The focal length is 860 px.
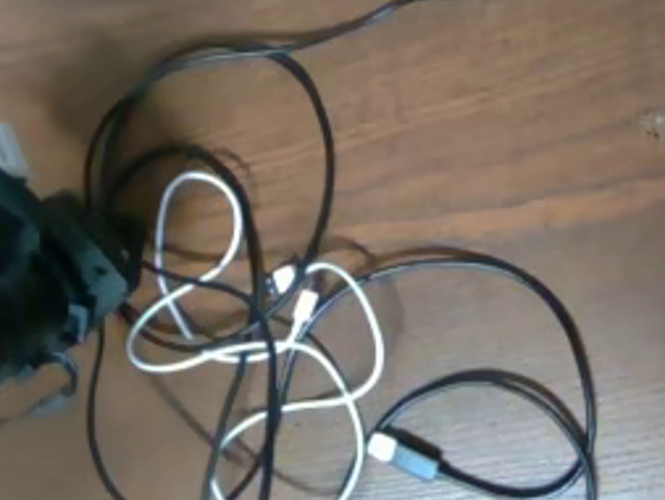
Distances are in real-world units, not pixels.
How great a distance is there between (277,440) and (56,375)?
0.532 ft

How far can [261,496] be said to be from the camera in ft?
1.732

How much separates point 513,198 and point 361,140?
0.097m

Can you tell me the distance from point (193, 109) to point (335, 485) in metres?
0.248

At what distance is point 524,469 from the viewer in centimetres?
47.7

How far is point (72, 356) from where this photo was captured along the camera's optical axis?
1.878ft

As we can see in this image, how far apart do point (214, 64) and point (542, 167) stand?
21.7 centimetres

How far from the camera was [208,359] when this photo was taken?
0.540 m

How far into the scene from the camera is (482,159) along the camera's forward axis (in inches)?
19.09

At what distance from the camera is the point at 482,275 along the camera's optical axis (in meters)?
0.485

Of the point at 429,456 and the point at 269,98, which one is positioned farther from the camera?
the point at 269,98

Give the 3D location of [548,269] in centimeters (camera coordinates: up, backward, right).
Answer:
(-1.0, -47.3, 11.8)

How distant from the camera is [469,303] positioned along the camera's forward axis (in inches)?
19.19

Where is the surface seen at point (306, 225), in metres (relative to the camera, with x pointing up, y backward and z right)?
(0.016, -0.520, -0.016)

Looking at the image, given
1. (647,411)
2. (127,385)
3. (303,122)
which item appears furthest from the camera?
(127,385)

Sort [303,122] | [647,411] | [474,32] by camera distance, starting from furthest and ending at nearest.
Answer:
[303,122] > [474,32] > [647,411]

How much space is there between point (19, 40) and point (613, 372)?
1.468 ft

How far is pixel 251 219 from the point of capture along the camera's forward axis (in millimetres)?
532

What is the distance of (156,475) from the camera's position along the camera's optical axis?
21.70 inches

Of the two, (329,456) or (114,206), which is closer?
(329,456)

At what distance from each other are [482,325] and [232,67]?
0.223m

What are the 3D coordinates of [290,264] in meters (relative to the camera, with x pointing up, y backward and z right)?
(-0.008, -0.522, -0.026)
